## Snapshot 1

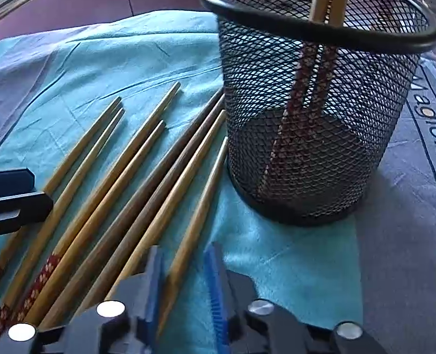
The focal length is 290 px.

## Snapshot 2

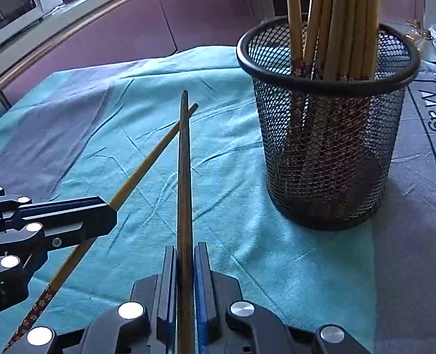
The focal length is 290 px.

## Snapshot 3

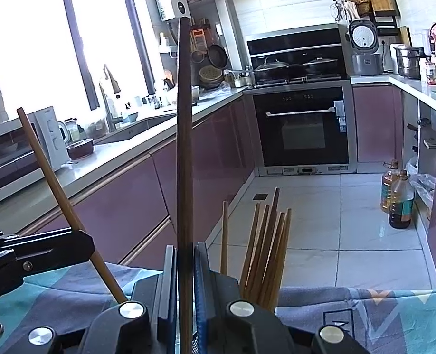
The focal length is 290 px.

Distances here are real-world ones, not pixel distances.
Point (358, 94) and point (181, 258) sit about 231.4cm from each other.
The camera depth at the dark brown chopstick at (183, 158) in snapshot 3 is 10.3cm.
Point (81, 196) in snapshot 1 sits 15.0cm from the camera.
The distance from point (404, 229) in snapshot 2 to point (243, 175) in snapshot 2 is 11.4cm.
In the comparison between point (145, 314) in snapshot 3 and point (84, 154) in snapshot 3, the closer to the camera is point (145, 314) in snapshot 3.
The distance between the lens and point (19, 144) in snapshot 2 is 31.3cm.
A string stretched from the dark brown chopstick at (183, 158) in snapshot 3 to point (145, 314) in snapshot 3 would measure 5.5cm.
